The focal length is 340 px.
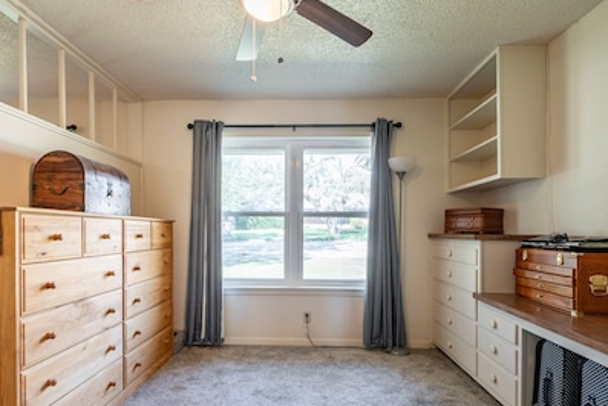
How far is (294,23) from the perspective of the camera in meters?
2.20

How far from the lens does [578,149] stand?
87.0 inches

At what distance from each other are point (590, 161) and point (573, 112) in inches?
14.1

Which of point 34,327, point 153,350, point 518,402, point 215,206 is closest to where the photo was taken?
point 34,327

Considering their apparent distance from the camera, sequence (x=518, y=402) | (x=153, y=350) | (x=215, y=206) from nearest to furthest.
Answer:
1. (x=518, y=402)
2. (x=153, y=350)
3. (x=215, y=206)

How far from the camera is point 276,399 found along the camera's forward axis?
2.11m

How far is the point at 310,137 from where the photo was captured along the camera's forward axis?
342 centimetres

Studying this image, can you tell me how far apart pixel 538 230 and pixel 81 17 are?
335cm

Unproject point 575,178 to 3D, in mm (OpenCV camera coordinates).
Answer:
(1690, -132, 2219)

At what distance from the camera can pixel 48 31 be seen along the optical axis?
222cm

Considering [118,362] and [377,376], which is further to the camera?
[377,376]

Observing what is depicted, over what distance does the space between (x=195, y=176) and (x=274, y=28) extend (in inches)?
61.2

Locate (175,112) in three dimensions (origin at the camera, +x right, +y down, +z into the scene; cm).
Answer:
(-130, -87, 341)

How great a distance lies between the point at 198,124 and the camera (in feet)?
10.8

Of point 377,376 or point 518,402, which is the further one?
point 377,376

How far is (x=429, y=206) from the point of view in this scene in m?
3.36

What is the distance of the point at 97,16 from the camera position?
2.11 metres

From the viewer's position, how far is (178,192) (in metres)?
3.35

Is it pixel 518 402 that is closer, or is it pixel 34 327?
pixel 34 327

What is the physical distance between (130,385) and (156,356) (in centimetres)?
40

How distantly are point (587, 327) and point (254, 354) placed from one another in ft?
7.70

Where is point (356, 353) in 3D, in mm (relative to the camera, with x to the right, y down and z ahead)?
(464, 1390, 2979)

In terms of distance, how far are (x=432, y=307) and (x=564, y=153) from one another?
1665 mm
